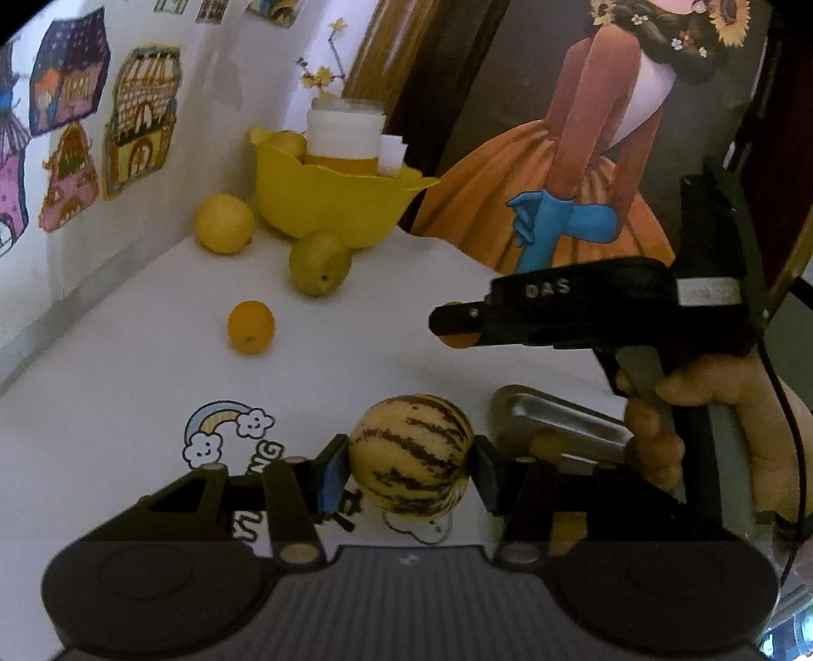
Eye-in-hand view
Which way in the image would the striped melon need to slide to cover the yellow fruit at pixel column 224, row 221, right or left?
Left
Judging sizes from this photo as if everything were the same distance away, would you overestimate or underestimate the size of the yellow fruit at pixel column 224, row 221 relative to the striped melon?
Underestimate
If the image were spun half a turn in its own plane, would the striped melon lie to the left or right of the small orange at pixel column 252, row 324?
Left
